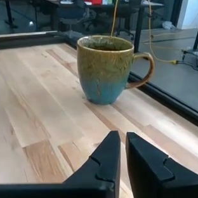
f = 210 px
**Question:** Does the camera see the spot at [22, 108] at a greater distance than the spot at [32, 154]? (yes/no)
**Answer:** yes

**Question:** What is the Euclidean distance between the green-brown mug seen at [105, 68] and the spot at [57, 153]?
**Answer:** 15.8 cm

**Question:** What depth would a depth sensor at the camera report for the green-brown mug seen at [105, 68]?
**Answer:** 34.8 cm

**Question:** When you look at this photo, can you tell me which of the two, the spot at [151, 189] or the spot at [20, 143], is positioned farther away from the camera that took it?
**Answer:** the spot at [20, 143]

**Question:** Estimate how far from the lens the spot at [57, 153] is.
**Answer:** 28.7 cm

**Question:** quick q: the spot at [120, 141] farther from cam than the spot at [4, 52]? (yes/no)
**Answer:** no

